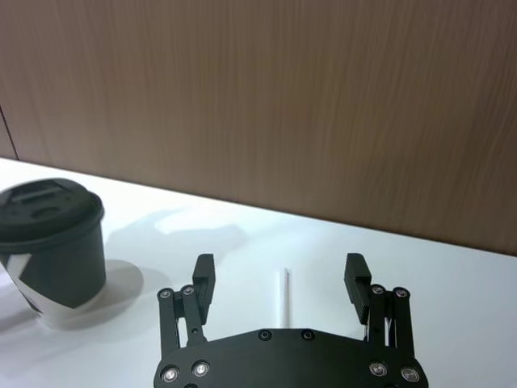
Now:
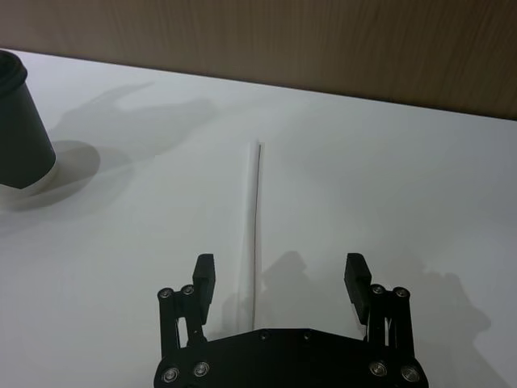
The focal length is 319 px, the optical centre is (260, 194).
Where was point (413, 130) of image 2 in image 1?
[423, 263]
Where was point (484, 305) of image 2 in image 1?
out of view
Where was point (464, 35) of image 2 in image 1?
[457, 186]
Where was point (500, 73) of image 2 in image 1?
[493, 216]
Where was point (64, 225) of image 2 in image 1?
[109, 347]
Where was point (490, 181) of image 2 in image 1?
[503, 318]
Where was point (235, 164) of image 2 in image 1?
[265, 291]
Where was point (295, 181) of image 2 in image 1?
[320, 311]
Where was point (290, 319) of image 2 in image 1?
out of view
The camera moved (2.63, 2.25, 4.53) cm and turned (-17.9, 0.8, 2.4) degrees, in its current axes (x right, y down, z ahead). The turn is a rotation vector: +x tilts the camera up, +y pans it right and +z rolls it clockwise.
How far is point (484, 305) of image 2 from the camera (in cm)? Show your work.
Same point in image 1: out of view, so can't triangulate
Depth by eye ≈ 21.1 cm
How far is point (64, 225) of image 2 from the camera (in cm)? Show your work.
Same point in image 1: (109, 347)
Lens distortion: small
Without the rotation = (109, 347) rotated by (17.9, -0.8, -2.4) degrees = (122, 243)
Disparity in x = 122 - 64 = 58 px
Pixels from centre = 122 - 260 = -138 px
Depth = (focal length · move right - pixels from centre · move ahead) / disparity = (319 · 2.63 - (-138) · 4.53) / 58 = (838.97 - (-625.14)) / 58 = 1464.11 / 58 = 25.2 cm
